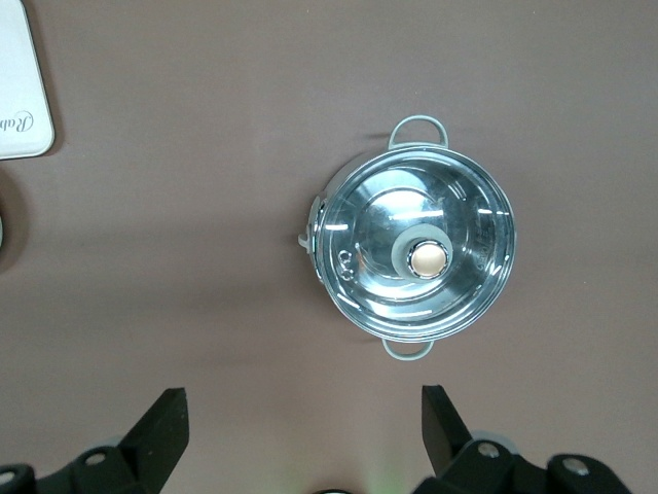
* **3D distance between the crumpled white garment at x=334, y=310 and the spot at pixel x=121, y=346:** Not found.
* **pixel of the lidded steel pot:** x=417, y=253
